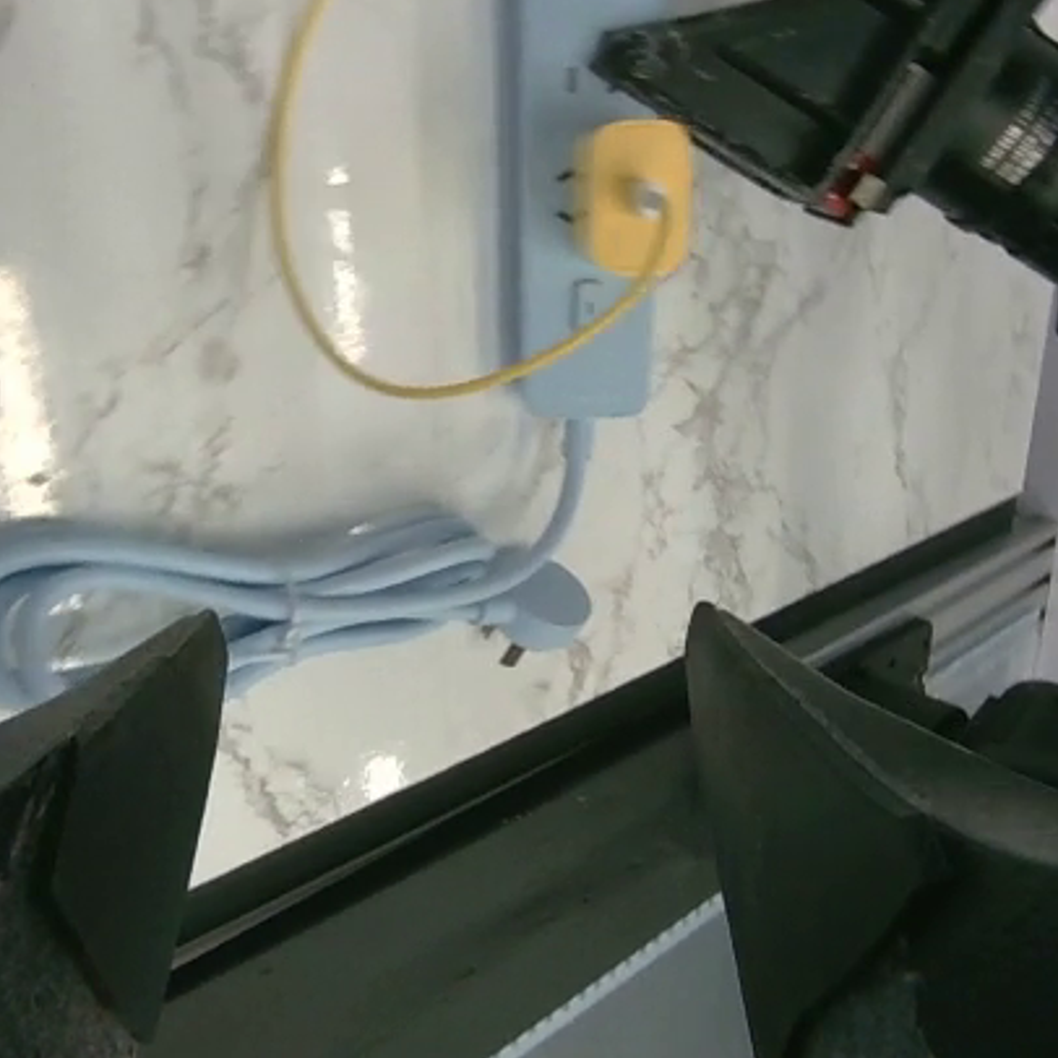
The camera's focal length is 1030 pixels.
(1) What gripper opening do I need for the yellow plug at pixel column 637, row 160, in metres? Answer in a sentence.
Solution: The physical width of the yellow plug at pixel column 637, row 160 comes out to 0.032 m.
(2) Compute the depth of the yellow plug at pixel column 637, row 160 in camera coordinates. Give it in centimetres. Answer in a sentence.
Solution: The distance between the lens and the yellow plug at pixel column 637, row 160 is 28.6 cm.
